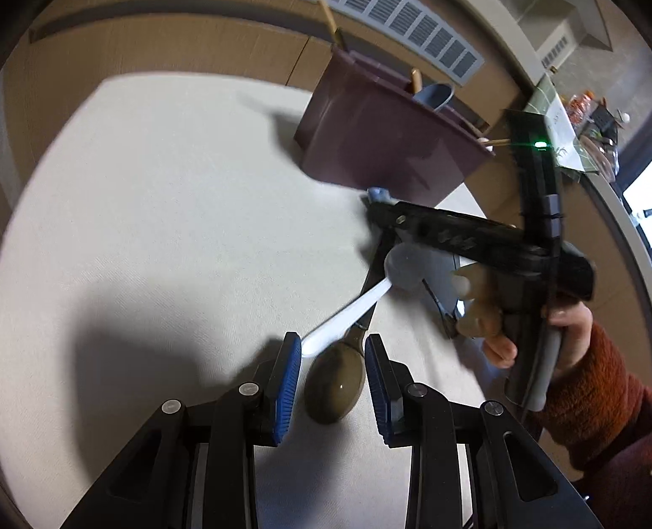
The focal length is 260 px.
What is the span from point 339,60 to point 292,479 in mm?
275

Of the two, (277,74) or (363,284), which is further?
(277,74)

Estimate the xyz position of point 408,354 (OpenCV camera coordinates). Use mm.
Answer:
(57, 62, 165)

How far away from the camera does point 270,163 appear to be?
207mm

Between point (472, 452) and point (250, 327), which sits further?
point (250, 327)

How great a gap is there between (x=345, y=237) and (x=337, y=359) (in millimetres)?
98

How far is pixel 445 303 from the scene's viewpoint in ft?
0.668

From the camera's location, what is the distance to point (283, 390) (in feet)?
0.263

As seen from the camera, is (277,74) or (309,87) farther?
(309,87)

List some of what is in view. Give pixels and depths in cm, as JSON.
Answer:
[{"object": "dark spoon", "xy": [334, 387], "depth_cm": 12.2}]

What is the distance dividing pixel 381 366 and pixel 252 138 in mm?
218

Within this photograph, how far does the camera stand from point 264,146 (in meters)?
0.217

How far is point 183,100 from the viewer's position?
206 millimetres

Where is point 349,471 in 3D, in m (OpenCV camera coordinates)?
(0.012, 0.113, 0.108)

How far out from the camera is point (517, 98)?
370 millimetres

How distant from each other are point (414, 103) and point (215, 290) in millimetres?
186

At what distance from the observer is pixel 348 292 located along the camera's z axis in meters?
0.173

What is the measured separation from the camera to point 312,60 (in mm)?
282
